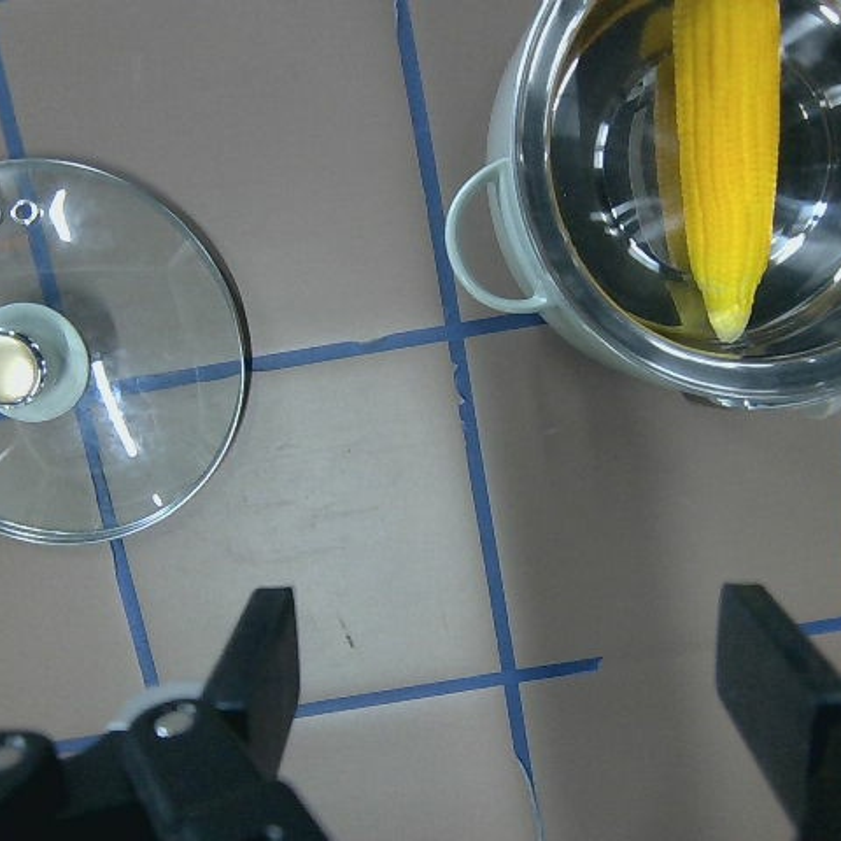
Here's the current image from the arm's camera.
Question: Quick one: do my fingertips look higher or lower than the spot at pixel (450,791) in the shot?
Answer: higher

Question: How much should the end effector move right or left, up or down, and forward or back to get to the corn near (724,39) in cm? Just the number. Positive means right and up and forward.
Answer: (11.4, 16.8, 27.6)

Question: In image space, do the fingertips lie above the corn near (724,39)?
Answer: no

